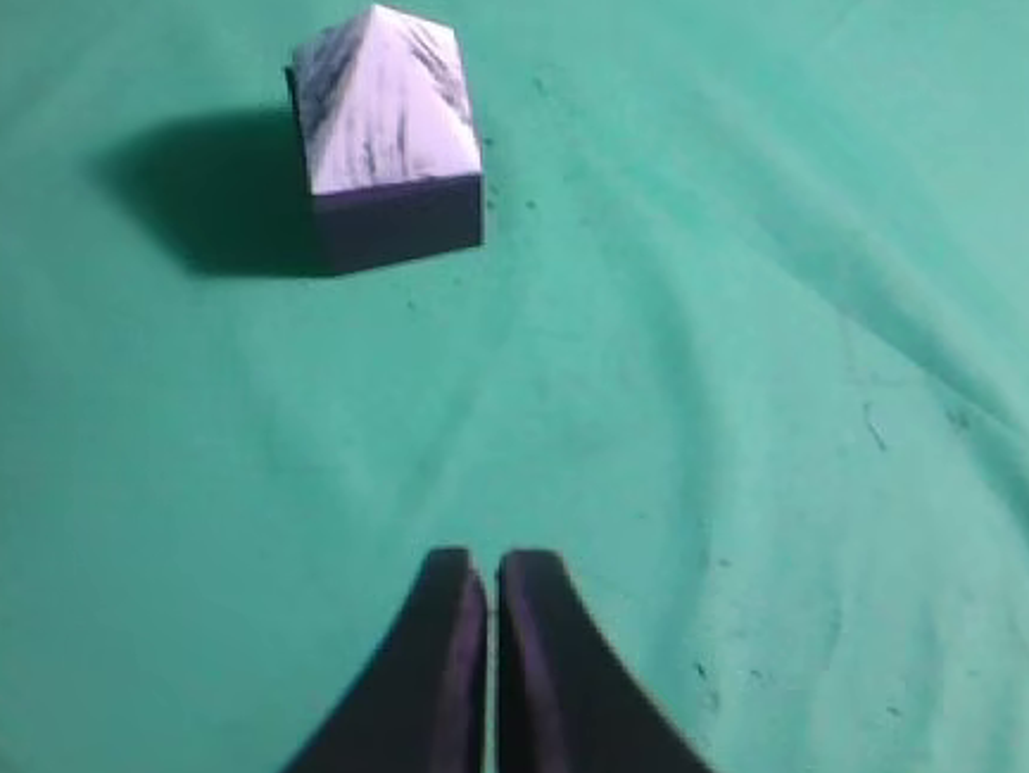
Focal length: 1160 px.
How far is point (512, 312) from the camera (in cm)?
45.7
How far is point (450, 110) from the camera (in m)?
0.41
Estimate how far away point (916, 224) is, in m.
0.49
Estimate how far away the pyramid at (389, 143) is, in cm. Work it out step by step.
Real span ≈ 9.3 cm
Opposite edges: (363, 12), (412, 255)
Apparent span = √((412 − 363)² + (255 − 12)²) = 248 px
Distance from the camera = focal length × real span / apparent span = 1160 × 9.3 / 248 = 43.5 cm
